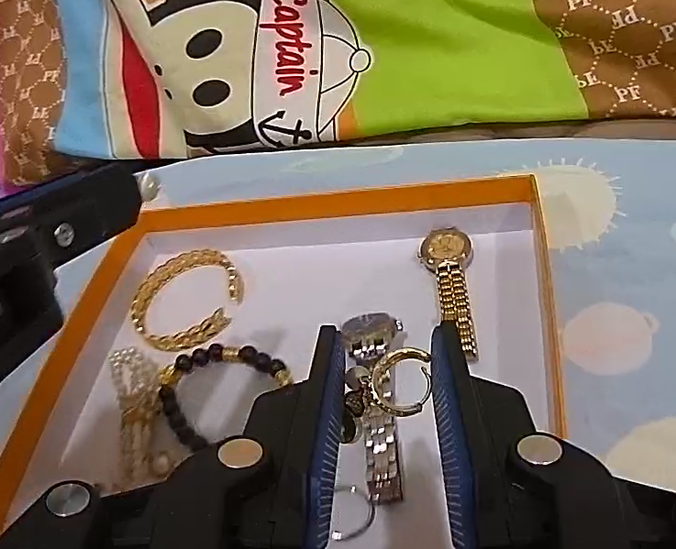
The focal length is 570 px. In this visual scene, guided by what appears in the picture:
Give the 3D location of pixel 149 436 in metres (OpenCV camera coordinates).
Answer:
(-0.078, 0.069, 0.222)

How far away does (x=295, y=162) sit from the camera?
0.342m

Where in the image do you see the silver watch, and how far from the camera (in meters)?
(375, 441), 0.196 meters

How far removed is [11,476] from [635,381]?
24.7 cm

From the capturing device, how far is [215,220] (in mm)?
284

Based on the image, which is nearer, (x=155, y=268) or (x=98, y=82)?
(x=155, y=268)

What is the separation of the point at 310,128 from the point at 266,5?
0.339 ft

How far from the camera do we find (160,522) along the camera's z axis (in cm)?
7.0

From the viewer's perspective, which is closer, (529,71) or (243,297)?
(243,297)

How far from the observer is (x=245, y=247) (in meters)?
0.289

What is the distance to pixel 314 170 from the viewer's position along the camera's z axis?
33.0cm

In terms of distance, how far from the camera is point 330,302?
25.4 centimetres

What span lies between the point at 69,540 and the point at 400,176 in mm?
264

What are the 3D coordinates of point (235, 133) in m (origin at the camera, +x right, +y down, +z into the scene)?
(-0.073, -0.098, 0.388)

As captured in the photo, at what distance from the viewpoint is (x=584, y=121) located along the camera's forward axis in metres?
0.339

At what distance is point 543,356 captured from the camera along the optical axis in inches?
8.03

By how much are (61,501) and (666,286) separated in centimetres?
22.3

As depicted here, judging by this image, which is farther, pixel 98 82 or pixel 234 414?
pixel 98 82
